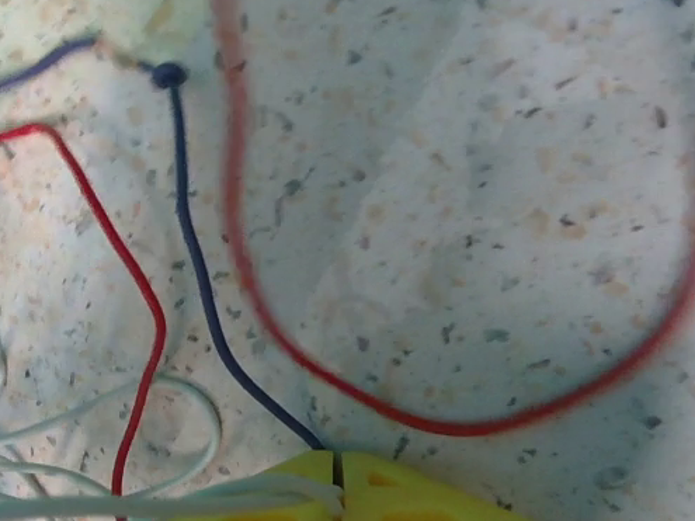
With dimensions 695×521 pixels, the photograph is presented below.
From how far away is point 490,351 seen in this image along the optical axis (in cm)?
8.3

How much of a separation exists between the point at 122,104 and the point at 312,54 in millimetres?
38

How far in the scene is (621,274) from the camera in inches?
2.99

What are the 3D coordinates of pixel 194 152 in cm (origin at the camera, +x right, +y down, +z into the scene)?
(-2.7, -1.9, 9.6)

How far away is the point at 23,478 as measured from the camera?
12.2 centimetres

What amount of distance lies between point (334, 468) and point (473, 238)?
42 millimetres

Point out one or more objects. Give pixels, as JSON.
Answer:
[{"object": "red wire", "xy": [472, 429]}]

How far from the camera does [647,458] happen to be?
0.254 feet

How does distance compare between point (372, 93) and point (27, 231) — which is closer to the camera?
point (372, 93)

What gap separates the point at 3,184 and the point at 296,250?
68 mm

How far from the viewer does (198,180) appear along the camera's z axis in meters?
0.096

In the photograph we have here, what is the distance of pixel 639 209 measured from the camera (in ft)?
0.243

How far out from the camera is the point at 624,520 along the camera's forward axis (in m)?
0.080

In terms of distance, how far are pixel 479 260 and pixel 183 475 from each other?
0.071 m

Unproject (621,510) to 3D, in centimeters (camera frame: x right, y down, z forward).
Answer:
(4.0, 3.7, 8.0)

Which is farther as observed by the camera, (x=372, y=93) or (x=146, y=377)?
(x=146, y=377)

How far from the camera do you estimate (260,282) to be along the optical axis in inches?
3.73
